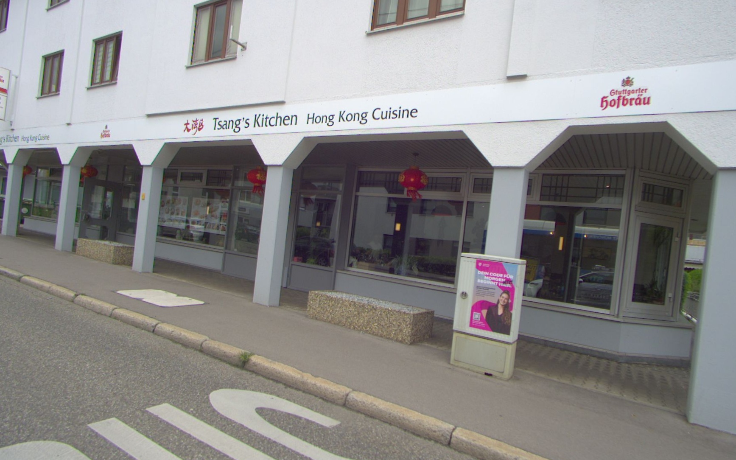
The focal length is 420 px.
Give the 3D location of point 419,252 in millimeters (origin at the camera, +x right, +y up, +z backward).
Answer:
(1617, -687, -13048)

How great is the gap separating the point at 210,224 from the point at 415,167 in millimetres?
7782

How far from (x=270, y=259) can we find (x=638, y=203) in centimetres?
644

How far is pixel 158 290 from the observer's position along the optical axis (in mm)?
8035

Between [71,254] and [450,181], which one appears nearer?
[450,181]

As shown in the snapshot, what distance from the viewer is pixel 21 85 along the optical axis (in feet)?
48.5

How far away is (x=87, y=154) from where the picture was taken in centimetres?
1250

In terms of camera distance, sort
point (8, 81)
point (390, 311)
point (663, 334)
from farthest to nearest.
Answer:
point (8, 81)
point (663, 334)
point (390, 311)

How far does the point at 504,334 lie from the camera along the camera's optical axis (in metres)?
4.98

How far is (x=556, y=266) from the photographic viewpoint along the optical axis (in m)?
16.7

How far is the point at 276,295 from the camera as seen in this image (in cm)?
781

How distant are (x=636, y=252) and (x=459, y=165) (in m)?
3.51

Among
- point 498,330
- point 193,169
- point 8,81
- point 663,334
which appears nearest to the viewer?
point 498,330

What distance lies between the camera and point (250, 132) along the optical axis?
27.1 ft

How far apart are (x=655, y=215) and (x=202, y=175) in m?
13.6

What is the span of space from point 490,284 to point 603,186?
4686 mm

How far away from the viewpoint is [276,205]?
776 centimetres

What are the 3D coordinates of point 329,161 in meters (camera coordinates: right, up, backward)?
(-0.89, 1.54, -9.93)

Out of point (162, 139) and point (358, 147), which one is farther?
point (162, 139)

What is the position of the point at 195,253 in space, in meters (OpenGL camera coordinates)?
(-5.26, -0.70, -12.85)

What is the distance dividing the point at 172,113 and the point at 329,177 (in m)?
4.12

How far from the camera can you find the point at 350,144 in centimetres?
778

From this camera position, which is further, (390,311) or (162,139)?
(162,139)
